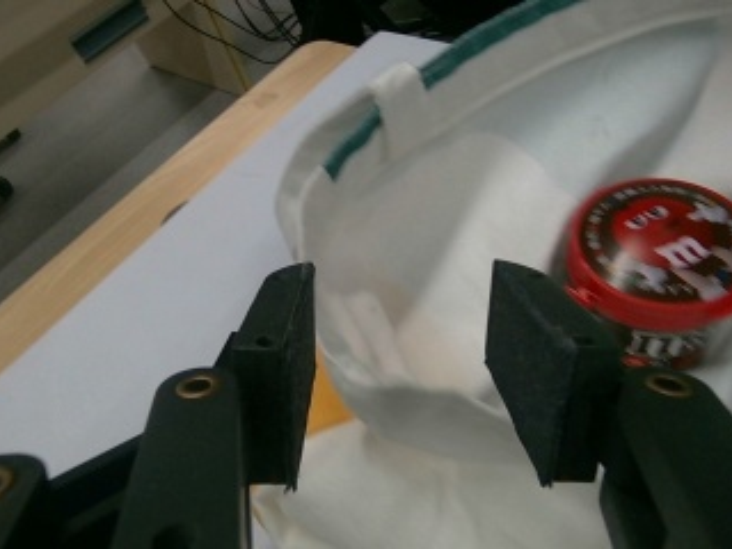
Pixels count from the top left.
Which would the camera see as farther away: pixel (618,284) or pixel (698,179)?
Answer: pixel (698,179)
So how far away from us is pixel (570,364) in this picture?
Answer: 72 millimeters
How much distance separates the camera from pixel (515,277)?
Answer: 95 millimeters
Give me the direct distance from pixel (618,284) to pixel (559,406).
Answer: 127 millimeters
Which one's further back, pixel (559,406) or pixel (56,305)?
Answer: pixel (56,305)
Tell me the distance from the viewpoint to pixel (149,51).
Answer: 1769 millimeters
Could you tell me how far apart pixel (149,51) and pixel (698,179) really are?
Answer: 1953 millimeters
